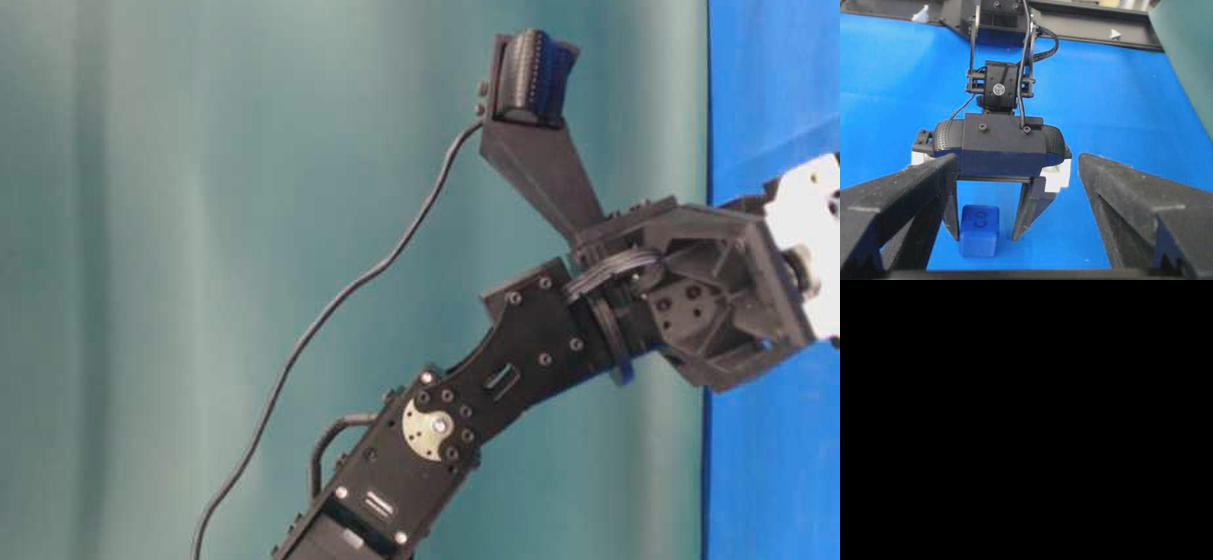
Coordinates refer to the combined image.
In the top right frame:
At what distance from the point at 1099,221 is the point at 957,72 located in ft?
1.754

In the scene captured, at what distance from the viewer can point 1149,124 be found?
23.82 inches

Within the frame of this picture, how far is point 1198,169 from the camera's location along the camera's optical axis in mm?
549

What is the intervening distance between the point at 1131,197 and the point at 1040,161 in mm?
172

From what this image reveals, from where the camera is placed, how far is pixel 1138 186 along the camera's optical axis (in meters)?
0.105

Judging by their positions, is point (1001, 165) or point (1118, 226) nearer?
point (1118, 226)

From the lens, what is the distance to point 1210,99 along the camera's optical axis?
0.622 meters

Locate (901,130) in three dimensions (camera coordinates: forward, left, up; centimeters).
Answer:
(51.4, 16.6, 2.0)

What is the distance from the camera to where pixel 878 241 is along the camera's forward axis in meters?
0.089

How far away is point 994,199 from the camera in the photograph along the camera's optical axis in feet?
1.493

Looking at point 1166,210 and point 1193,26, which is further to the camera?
point 1193,26

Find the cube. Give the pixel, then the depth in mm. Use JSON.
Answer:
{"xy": [980, 229], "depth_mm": 361}

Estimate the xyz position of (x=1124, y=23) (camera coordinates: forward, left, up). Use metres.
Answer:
(0.845, -0.224, 0.271)

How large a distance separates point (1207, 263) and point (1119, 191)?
3.5 cm

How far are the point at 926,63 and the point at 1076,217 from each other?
0.365 m

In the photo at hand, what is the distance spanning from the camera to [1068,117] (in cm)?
58.9

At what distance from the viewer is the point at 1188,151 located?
57.3cm

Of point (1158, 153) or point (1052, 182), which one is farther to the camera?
point (1158, 153)
